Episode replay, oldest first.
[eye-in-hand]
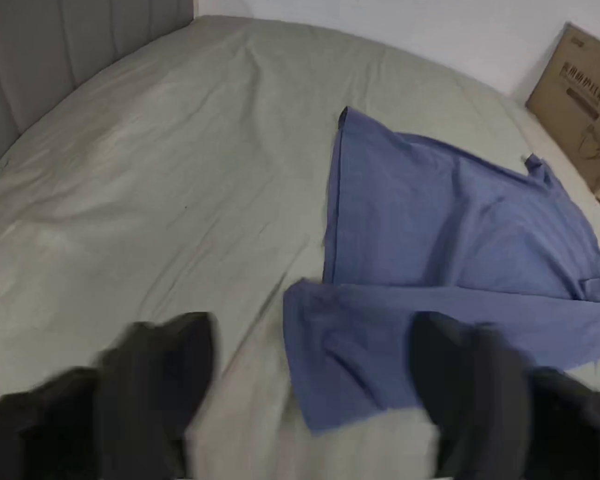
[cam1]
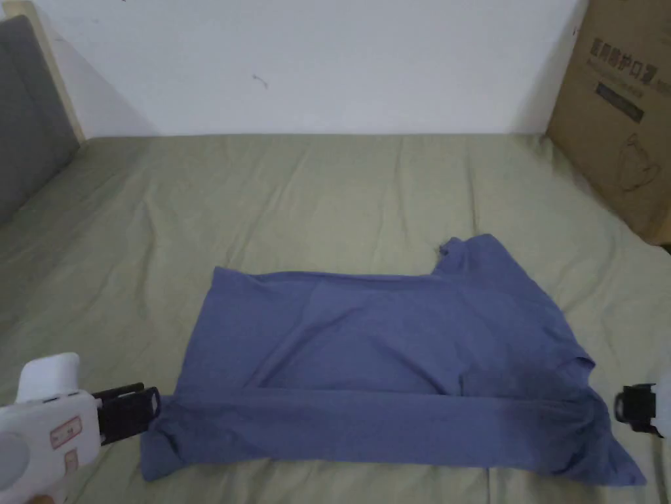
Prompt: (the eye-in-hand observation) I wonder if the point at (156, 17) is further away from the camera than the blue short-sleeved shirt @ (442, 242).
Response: Yes

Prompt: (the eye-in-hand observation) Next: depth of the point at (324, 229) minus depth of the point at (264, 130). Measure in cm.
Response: -7.1

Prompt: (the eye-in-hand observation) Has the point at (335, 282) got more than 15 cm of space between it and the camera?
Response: Yes

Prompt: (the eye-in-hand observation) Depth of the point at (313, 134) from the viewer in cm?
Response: 34.0

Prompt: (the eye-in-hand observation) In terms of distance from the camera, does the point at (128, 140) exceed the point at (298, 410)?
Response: Yes

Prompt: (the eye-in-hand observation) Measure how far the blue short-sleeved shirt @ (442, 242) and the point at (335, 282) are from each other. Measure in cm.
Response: 14.0

